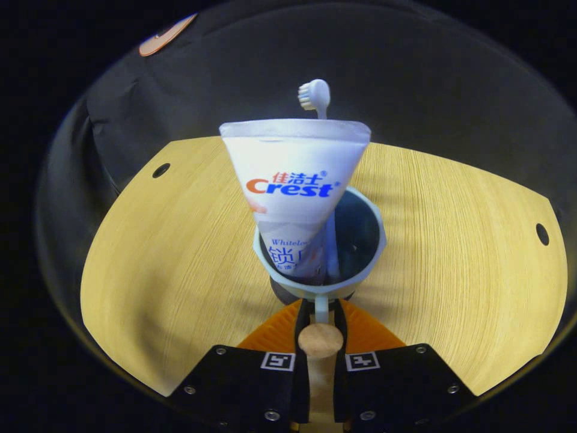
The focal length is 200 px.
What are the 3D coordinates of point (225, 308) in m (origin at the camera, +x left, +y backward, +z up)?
(0.072, -0.180, -0.111)

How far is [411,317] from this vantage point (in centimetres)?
12.9

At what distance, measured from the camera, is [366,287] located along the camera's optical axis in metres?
0.16

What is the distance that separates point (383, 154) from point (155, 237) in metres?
0.40

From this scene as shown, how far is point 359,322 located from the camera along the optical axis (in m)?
0.09

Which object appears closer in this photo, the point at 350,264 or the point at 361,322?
the point at 361,322

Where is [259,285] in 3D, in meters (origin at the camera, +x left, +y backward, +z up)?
(0.033, -0.190, -0.081)

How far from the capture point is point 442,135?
19.7cm

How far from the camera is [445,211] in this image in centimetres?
18.7

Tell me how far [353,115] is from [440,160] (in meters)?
0.17

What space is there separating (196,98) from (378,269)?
1.483 ft

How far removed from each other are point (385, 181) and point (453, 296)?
19.0 cm

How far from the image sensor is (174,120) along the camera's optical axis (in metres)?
0.37

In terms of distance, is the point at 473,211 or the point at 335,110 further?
the point at 335,110

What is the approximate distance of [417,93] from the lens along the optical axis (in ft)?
0.51

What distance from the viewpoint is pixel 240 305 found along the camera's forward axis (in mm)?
181
